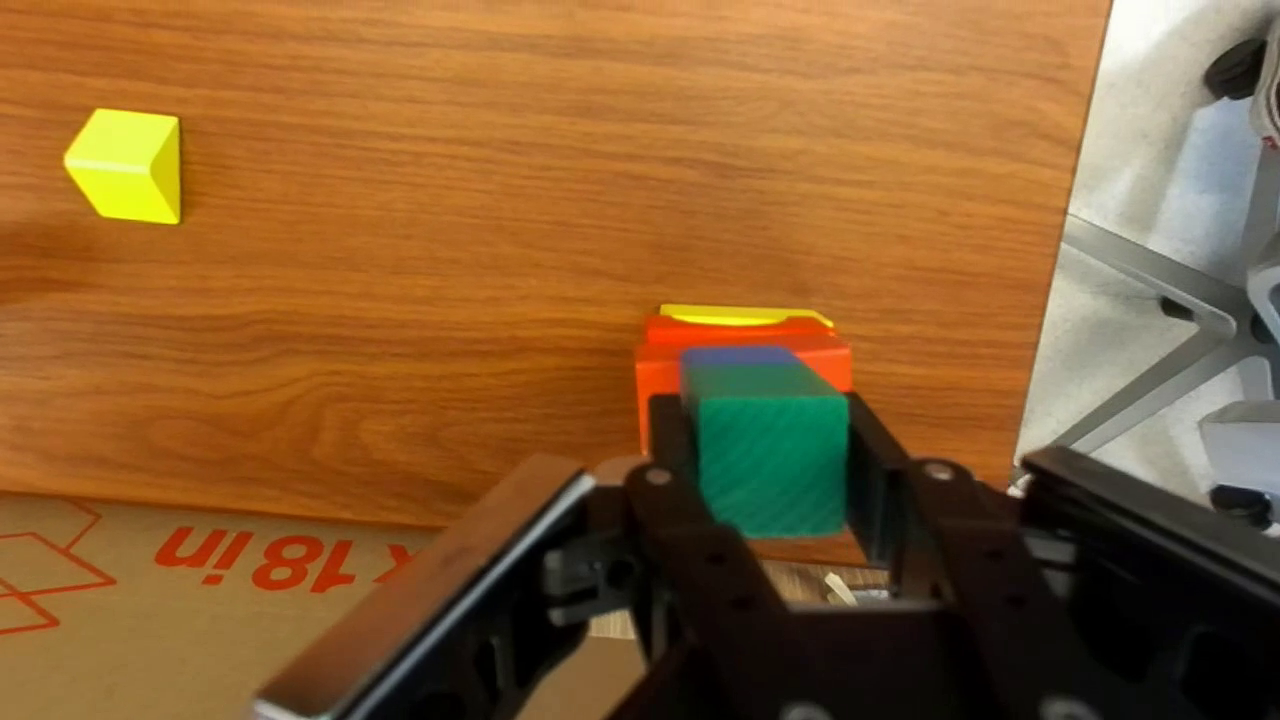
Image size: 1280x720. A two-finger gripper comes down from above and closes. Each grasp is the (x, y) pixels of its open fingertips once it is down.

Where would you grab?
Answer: [[32, 166], [239, 176]]

